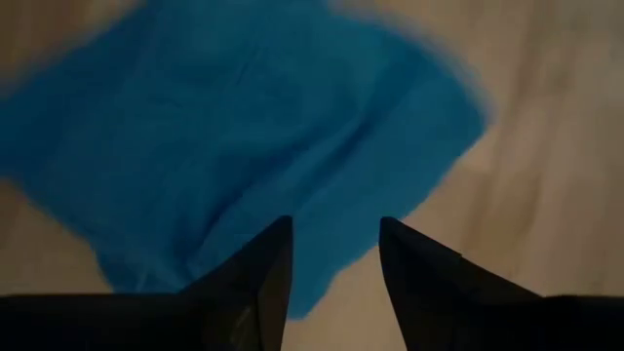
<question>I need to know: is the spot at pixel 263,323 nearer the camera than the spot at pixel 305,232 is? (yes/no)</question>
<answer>yes</answer>
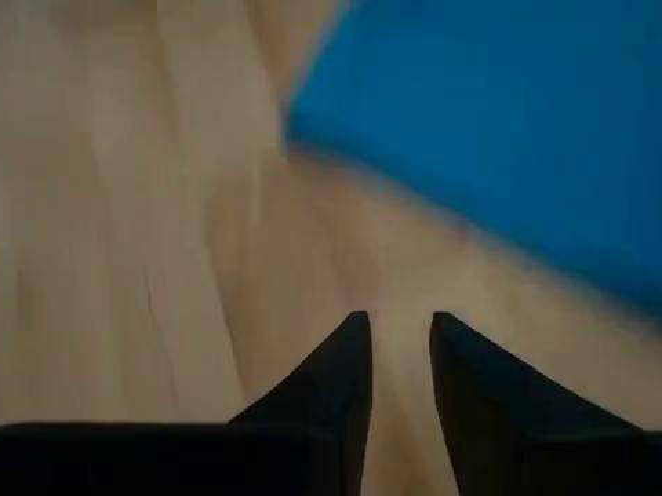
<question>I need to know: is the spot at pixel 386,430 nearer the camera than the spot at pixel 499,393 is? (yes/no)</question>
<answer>no</answer>
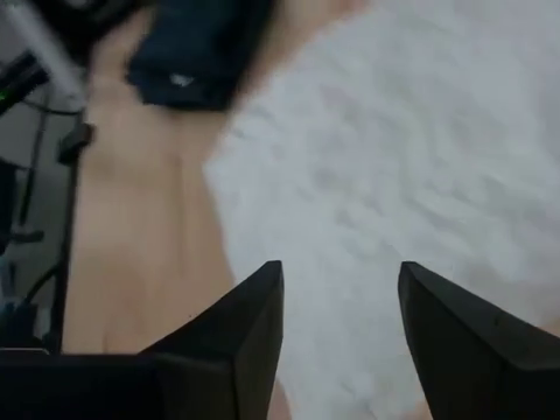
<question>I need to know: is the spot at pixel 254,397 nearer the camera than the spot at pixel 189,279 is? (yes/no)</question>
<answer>yes</answer>
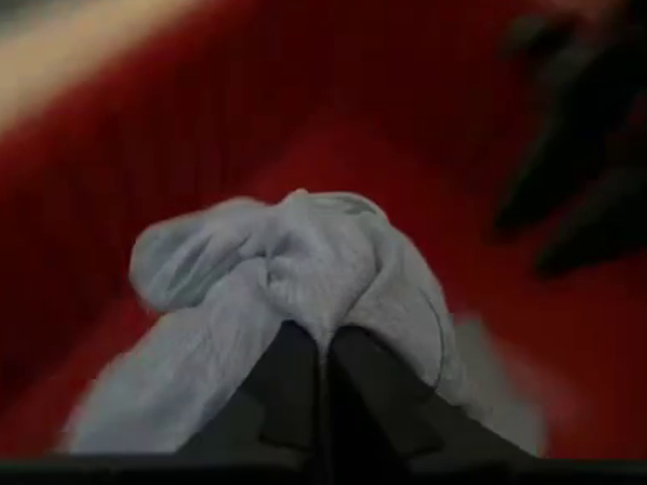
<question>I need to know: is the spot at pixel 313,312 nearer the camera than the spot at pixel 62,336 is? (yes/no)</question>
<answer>yes</answer>
